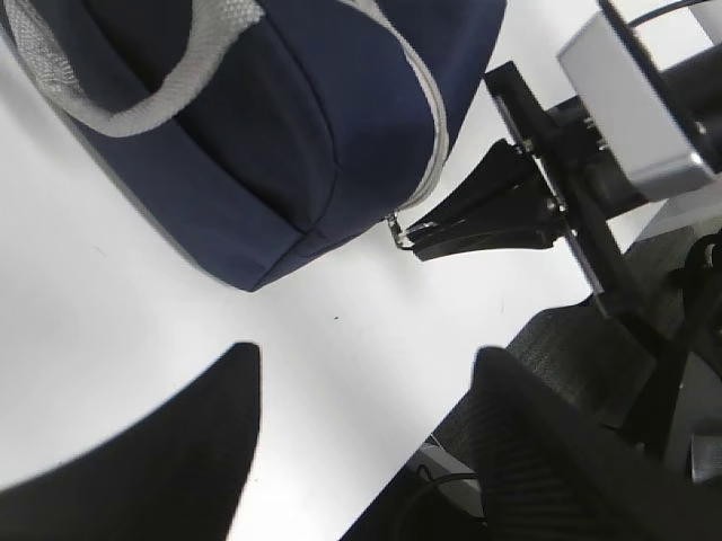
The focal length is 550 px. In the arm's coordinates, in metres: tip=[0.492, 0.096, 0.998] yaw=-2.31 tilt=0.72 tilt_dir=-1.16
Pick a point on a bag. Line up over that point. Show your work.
Bag: pixel (346, 132)
Where the gripper would land: (236, 404)
Error right in the image ≈ 0.005 m
Error up in the image ≈ 0.085 m
Image right, in the arm's axes = (cos(yaw), sin(yaw)) = (cos(-2.31), sin(-2.31)) = (-0.674, -0.739)
Image up, in the arm's axes = (-sin(yaw), cos(yaw)) = (0.739, -0.674)
Move = error right * image right + error up * image up = 0.005 * (-0.674, -0.739) + 0.085 * (0.739, -0.674) = (0.059, -0.061) m
New position = tip + move = (0.492, 0.096) + (0.059, -0.061) = (0.551, 0.035) m
Distance to move = sqrt(0.059^2 + (-0.061)^2) = 0.085 m
Lined up before moving (within 0.02 m)? 0.085 >= 0.02, so no
